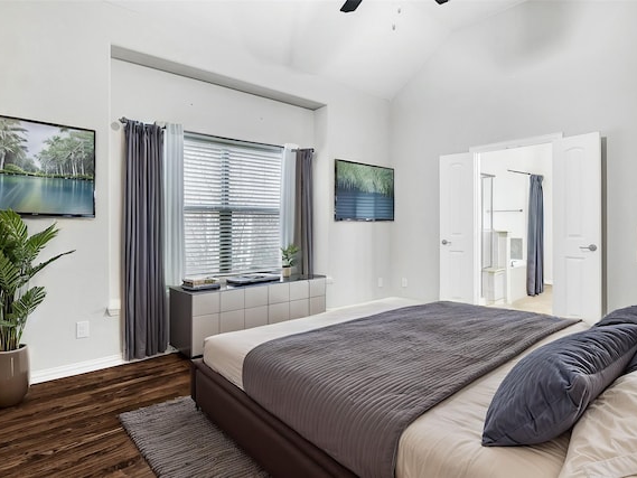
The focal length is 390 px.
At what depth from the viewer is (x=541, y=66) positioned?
412cm

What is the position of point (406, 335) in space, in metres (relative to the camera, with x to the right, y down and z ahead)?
(0.48, 0.52, 2.11)

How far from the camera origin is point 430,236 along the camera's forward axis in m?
5.18

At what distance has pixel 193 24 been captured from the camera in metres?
3.57

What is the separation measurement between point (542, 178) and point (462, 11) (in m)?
3.80

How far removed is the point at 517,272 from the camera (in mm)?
6135

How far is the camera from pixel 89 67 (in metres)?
3.06

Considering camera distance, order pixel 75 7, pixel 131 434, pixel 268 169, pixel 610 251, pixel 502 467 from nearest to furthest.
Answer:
pixel 502 467 < pixel 131 434 < pixel 75 7 < pixel 610 251 < pixel 268 169

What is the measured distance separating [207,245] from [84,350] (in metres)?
1.45

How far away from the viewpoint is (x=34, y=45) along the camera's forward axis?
9.27 feet

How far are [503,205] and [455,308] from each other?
16.9 ft

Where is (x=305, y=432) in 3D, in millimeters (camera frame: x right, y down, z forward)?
(-53, 749, 1503)

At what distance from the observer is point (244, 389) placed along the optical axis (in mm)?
1882

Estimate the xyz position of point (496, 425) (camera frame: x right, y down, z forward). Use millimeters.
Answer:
(501, 527, 1109)

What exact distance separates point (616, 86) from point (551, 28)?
0.93m

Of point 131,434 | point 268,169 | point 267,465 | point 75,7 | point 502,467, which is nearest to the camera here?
point 502,467

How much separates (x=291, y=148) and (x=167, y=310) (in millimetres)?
2294

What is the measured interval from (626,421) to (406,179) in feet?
15.1

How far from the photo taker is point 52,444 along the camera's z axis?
204 centimetres

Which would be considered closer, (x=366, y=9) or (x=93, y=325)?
(x=93, y=325)

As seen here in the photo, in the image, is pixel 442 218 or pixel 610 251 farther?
pixel 442 218

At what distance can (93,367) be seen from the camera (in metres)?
3.12

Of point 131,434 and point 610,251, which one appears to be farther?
point 610,251
